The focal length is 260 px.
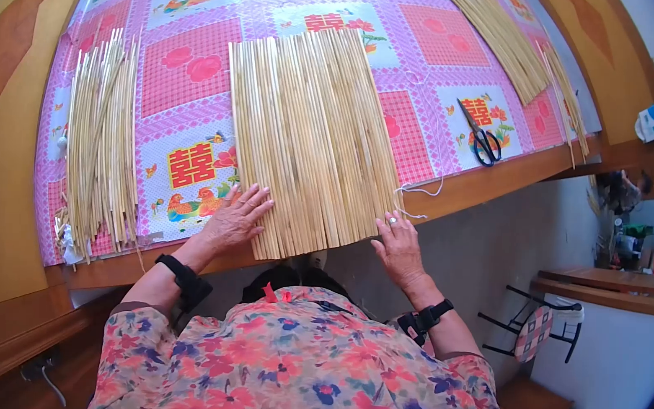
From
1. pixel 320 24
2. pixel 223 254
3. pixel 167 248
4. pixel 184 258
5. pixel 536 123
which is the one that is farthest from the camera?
pixel 536 123

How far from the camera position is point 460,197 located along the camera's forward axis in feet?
1.928

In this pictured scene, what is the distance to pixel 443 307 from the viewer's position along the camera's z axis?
1.281ft

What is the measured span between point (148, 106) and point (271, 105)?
32.5 cm

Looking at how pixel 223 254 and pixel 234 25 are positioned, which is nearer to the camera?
pixel 223 254

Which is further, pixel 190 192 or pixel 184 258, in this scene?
pixel 190 192

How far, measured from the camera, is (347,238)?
1.773 feet

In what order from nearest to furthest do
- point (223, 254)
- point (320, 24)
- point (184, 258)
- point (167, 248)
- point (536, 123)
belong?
point (184, 258) → point (223, 254) → point (167, 248) → point (320, 24) → point (536, 123)

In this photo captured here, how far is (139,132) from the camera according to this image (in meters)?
0.493

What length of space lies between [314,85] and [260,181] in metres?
0.249

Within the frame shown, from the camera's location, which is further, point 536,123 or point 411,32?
point 536,123

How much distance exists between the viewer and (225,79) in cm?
52.4

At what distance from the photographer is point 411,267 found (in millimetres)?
457

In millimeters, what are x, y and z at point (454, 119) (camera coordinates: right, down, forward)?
(348, -226, 609)

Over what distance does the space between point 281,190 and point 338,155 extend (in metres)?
0.142

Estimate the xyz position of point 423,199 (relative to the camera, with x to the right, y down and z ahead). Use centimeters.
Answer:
(23.1, -1.0, 58.6)

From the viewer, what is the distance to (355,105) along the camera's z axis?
552 mm

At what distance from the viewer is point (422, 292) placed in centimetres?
42.4

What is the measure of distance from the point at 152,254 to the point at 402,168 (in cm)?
61.8

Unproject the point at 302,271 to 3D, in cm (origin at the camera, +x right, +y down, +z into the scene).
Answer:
(-11.5, 31.5, 118.8)

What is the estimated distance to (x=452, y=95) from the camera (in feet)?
2.012

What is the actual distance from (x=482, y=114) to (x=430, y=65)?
210mm

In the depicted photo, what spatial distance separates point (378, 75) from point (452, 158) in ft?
0.926
